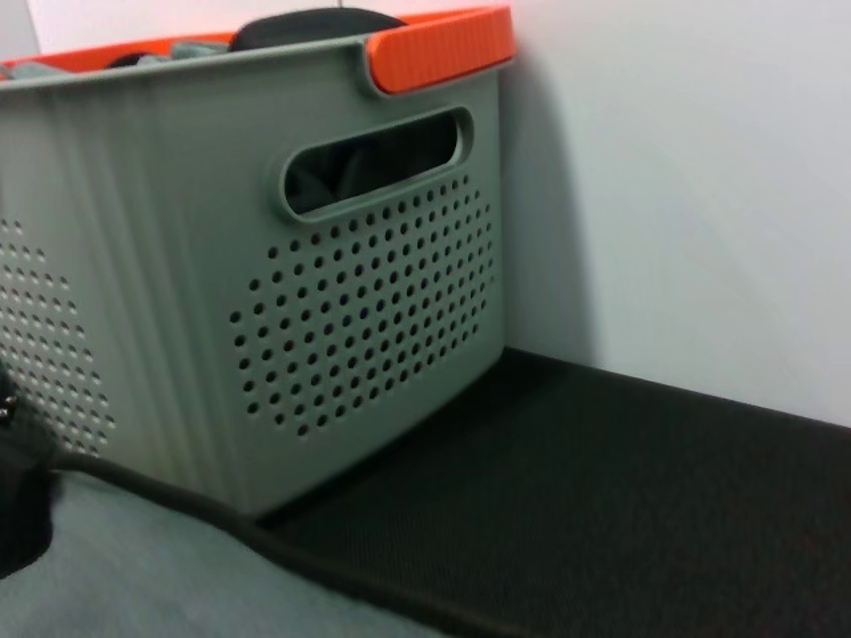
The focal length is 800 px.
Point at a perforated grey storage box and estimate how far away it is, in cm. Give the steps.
Position in the image: (220, 342)
Edges: (244, 53), (256, 512)
Size in pixels = sqrt((256 - 244)^2 + (512 - 53)^2) = 459 px
Actual size ≈ 18.1 cm
Distance = focal length * actual size / size in pixels = 800 * 18.1 / 459 = 31.5 cm
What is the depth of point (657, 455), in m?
0.36
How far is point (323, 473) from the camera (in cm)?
35.5
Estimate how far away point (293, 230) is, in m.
0.31
